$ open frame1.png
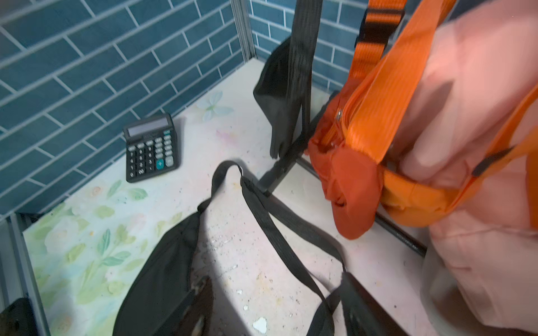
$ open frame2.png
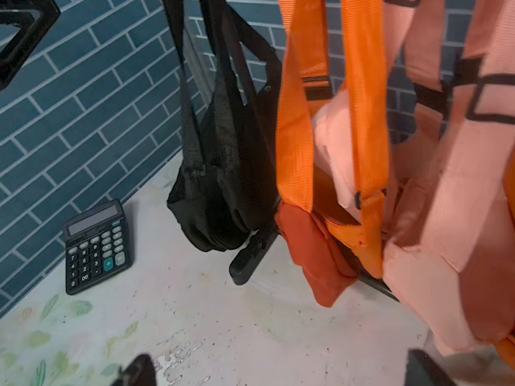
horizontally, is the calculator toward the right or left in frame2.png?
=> left
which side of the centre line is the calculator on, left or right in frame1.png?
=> left
